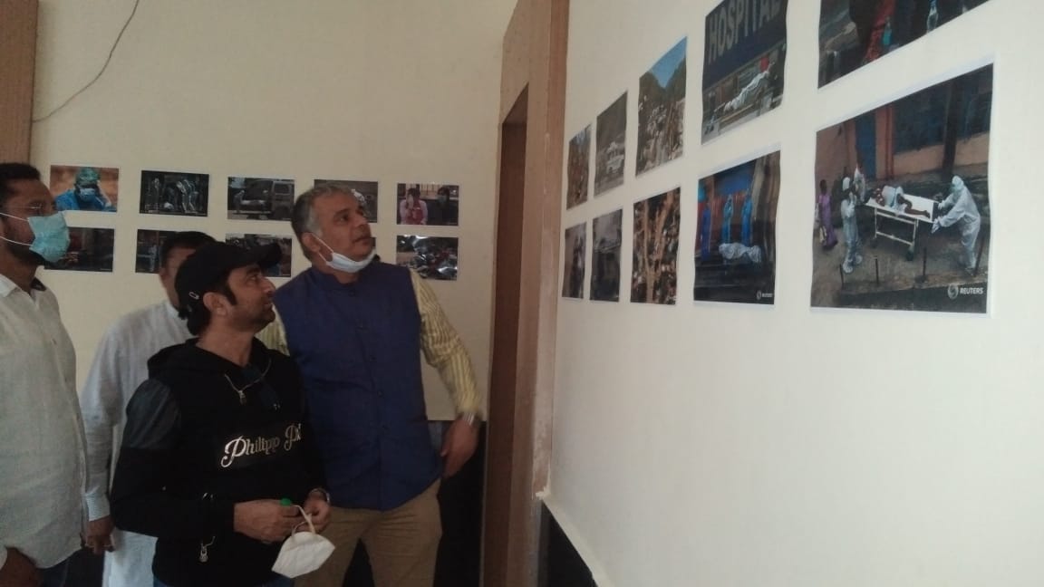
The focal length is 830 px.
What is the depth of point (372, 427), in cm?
213.2
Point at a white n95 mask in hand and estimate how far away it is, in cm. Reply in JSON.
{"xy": [303, 552], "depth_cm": 172.4}
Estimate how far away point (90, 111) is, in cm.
309.1
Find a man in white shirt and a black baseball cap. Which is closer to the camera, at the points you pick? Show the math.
Man in white shirt: pixel (111, 409), depth: about 212.7 cm
Black baseball cap: pixel (217, 268), depth: about 180.1 cm
Compare the depths: 180.1 < 212.7
Answer: black baseball cap
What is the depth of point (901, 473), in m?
0.881
